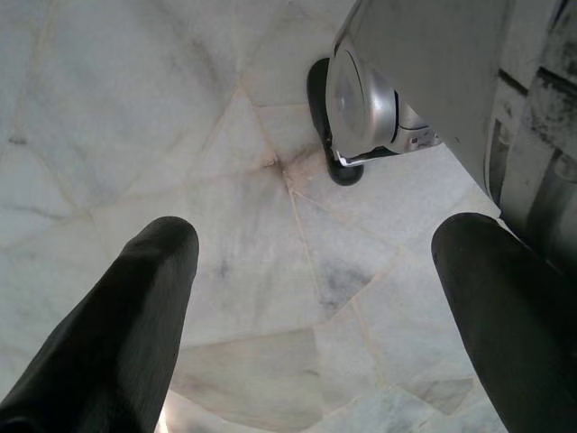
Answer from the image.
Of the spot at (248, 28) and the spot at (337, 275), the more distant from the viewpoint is the spot at (337, 275).
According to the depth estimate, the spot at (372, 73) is 209mm from the camera.
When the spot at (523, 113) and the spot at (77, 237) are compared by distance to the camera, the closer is the spot at (523, 113).
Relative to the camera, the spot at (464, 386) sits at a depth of 686mm.
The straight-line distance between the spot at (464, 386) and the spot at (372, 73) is 683mm.
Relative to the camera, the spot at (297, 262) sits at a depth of 627mm.
